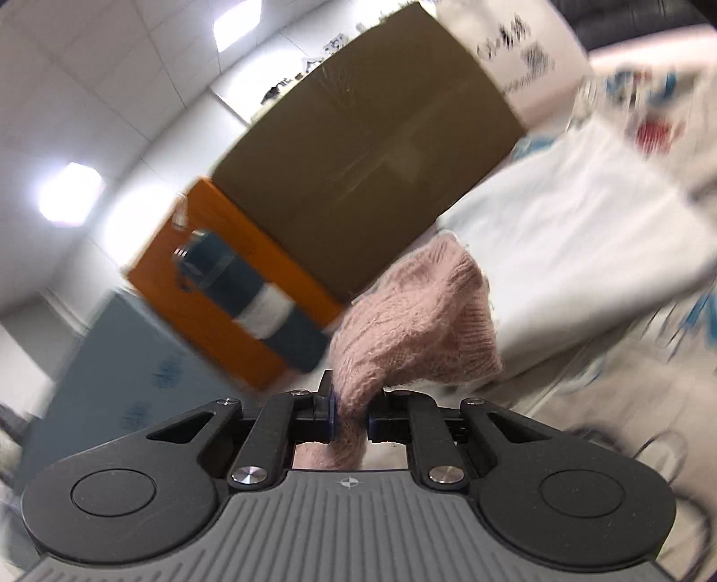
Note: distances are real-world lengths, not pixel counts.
the spot at pixel (297, 262) to the spot at pixel (76, 312) straight line	440 centimetres.
the spot at pixel (206, 293) to the spot at pixel (419, 61) straight line	43 centimetres.
the spot at pixel (242, 299) to the spot at pixel (136, 356) straight line	19 centimetres.
the spot at pixel (242, 299) distance from lens	38 centimetres.
lens-to-spot at pixel (76, 312) distance	326 centimetres.
measured depth of the spot at pixel (297, 262)	47 centimetres.
farther item, the spot at pixel (419, 61) vs the spot at pixel (492, 253)	The spot at pixel (419, 61).
measured depth of the spot at pixel (136, 356)	39 centimetres.
